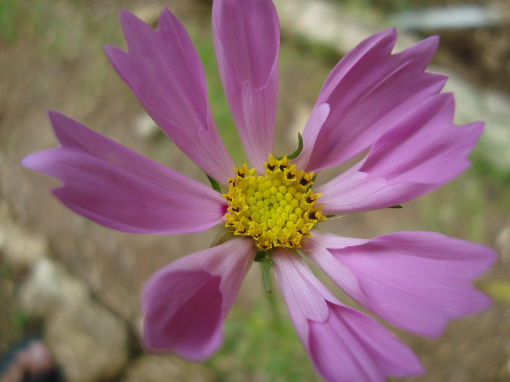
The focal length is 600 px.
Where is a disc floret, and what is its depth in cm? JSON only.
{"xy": [273, 204], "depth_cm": 9.5}
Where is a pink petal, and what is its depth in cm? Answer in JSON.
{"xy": [123, 185], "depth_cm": 7.9}
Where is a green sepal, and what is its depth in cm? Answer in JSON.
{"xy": [267, 273], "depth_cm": 8.2}
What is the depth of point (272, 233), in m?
0.091
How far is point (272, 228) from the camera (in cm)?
9.2
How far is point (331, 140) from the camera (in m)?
0.093
